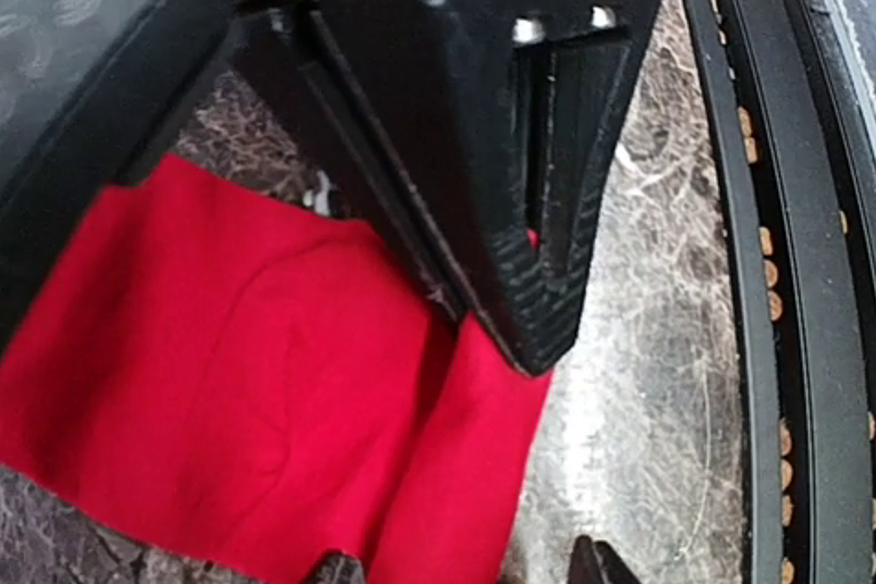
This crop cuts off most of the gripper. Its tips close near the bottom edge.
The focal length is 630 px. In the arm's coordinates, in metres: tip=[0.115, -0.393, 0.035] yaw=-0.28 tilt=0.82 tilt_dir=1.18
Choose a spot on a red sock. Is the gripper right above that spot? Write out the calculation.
Red sock: at (224, 379)
Going straight down, the gripper lands at: (459, 561)
Error right in the image ≈ -0.045 m
Error up in the image ≈ 0.033 m
Image right, in the arm's axes = (cos(yaw), sin(yaw)) = (cos(-0.28), sin(-0.28)) = (0.961, -0.276)
Image up, in the arm's axes = (-sin(yaw), cos(yaw)) = (0.276, 0.961)
Move = error right · image right + error up · image up = -0.045 · (0.961, -0.276) + 0.033 · (0.276, 0.961) = (-0.034, 0.044) m
New position = tip + move = (0.115, -0.393) + (-0.034, 0.044) = (0.081, -0.349) m
Length of the move = √((-0.034)² + 0.044²) = 0.056 m
Lined up (within 0.02 m)? 0.056 ≥ 0.02, so no
